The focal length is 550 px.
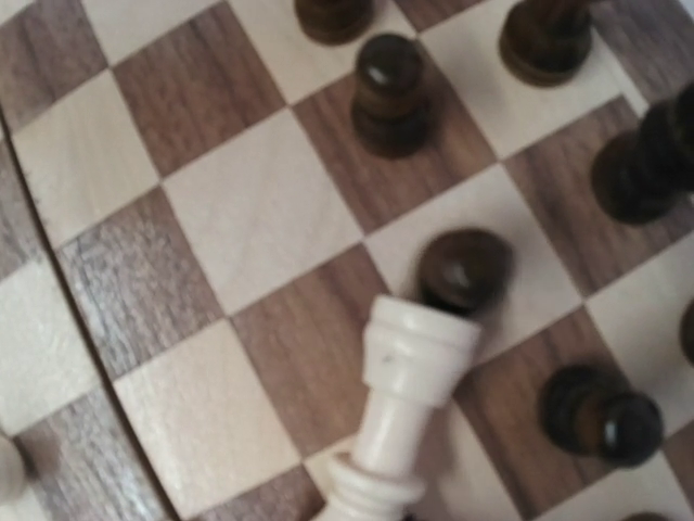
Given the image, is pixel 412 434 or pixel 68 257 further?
pixel 68 257

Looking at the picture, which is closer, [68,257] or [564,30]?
[564,30]

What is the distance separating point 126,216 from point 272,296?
0.115ft

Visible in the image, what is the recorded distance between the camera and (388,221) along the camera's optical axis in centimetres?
10.3

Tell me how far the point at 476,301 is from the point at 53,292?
3.35 inches

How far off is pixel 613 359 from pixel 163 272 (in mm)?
87

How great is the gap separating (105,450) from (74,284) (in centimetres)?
3.5

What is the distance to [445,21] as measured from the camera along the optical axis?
10.6 centimetres

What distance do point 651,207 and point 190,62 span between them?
0.309ft

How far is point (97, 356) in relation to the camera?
10.6 cm

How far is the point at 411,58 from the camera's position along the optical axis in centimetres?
7.9

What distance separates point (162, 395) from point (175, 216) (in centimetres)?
3.5

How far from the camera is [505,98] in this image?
103 mm

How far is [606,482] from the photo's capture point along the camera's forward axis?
0.09 metres

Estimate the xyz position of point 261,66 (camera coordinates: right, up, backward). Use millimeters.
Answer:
(-16, 40, -109)

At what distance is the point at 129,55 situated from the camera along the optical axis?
0.11m

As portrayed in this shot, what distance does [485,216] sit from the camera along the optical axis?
10.1cm

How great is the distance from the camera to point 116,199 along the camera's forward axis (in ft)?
0.36

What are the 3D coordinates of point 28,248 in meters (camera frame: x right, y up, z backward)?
(-0.068, 0.003, -0.110)

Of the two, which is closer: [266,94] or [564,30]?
[564,30]

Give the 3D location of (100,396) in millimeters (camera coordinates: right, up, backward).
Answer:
(-49, -27, -105)
